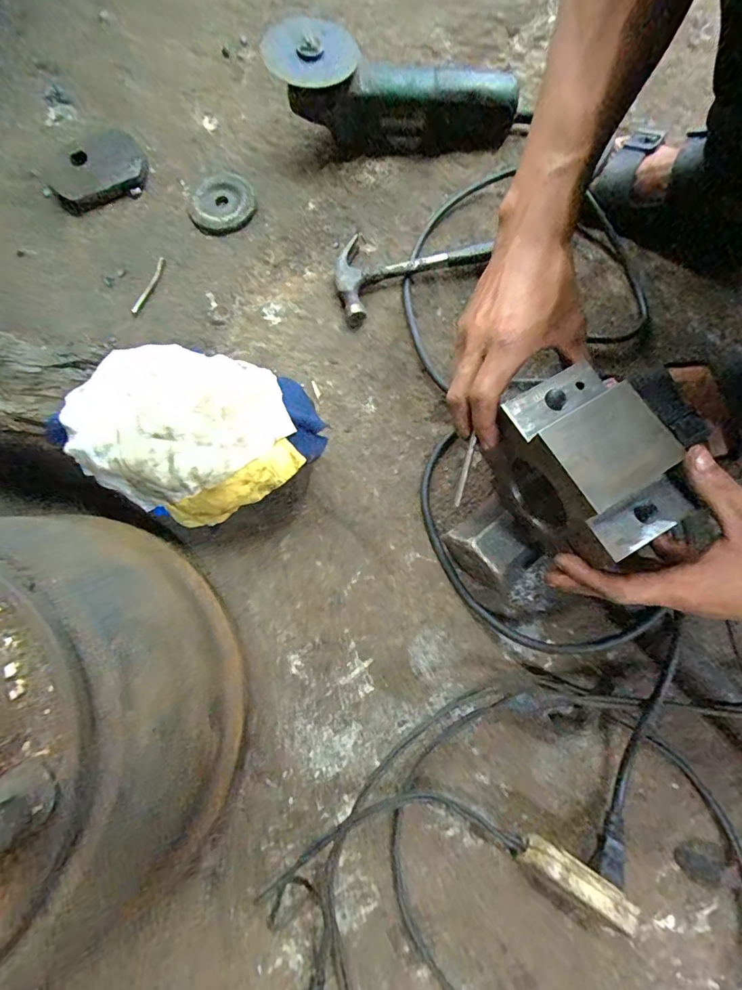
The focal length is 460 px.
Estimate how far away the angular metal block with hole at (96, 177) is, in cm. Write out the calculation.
Opposite edges: (47, 186), (144, 153)
Physical size ≈ 12.6 cm
Size in the image = √((144 − 47)² + (186 − 153)²) = 102 px
Depth = focal length × physical size ÷ size in the image = 460 × 12.6 ÷ 102 = 56.8 cm
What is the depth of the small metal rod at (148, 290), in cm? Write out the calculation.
Opposite edges: (165, 259), (133, 317)
Physical size ≈ 7.6 cm
Size in the image = √((165 − 133)² + (317 − 259)²) = 66 px
Depth = focal length × physical size ÷ size in the image = 460 × 7.6 ÷ 66 = 53.0 cm
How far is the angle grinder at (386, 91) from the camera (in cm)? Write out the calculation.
Opposite edges: (259, 48), (514, 123)
Physical size ≈ 32.2 cm
Size in the image = √((514 − 259)² + (123 − 48)²) = 266 px
Depth = focal length × physical size ÷ size in the image = 460 × 32.2 ÷ 266 = 55.7 cm
